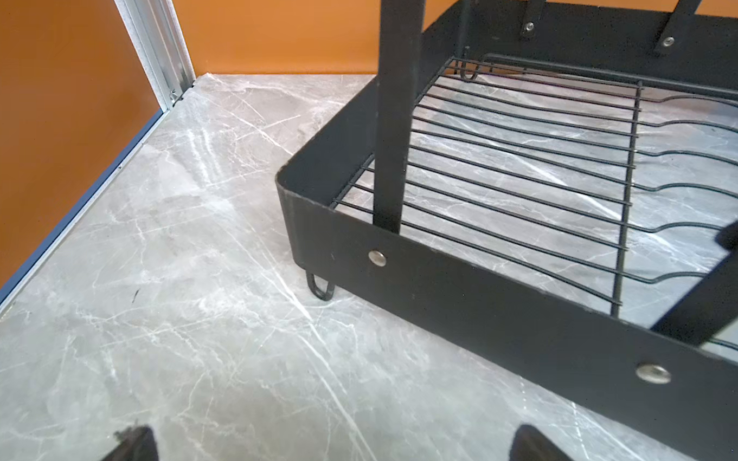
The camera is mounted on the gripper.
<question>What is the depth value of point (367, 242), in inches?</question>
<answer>Point (367, 242) is at a depth of 5.9 inches.</answer>
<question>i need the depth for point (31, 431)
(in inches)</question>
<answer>By my estimate, point (31, 431) is 6.2 inches from the camera.</answer>
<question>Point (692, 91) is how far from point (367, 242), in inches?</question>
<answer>From point (367, 242) to point (692, 91) it is 12.4 inches.</answer>
